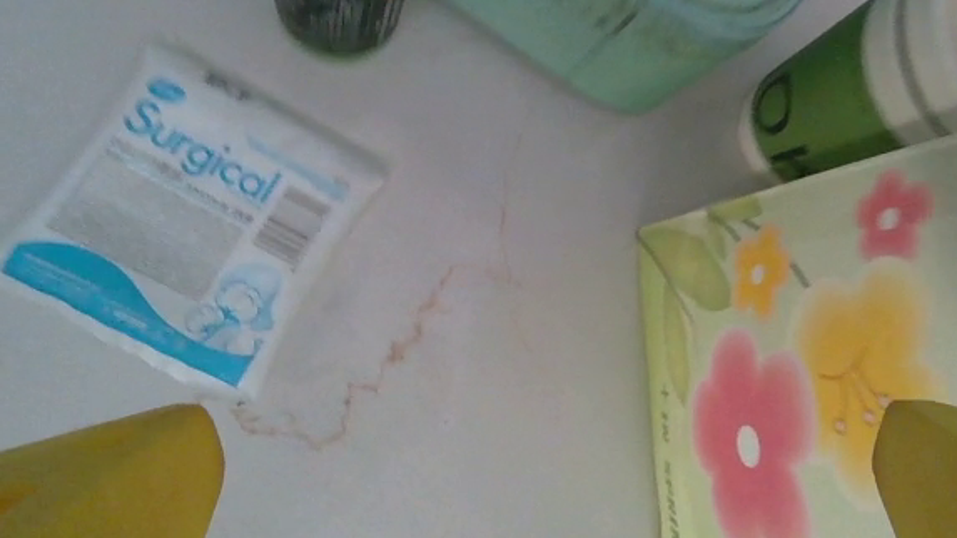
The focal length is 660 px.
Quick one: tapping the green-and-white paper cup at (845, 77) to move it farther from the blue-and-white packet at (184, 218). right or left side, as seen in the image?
left
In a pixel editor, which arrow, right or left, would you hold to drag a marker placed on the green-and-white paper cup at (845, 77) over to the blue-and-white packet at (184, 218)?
left
